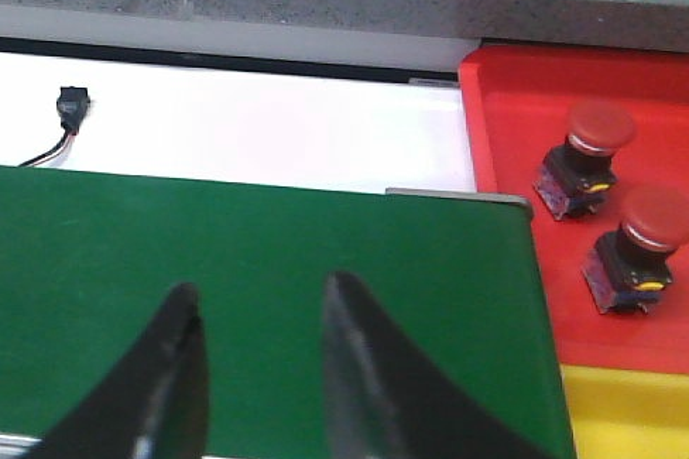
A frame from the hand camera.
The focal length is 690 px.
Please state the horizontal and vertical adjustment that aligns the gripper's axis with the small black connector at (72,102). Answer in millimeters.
Left 143 millimeters; down 84 millimeters.
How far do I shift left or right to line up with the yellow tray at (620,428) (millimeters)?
Right 183 millimeters.
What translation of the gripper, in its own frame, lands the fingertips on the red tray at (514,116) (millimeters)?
Right 187 millimeters; down 94 millimeters; forward 398 millimeters.
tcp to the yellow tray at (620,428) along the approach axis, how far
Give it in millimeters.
189 millimeters.
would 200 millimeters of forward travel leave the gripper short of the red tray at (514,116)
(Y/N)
Y.
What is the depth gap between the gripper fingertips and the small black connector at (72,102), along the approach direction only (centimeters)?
39.8 centimeters.
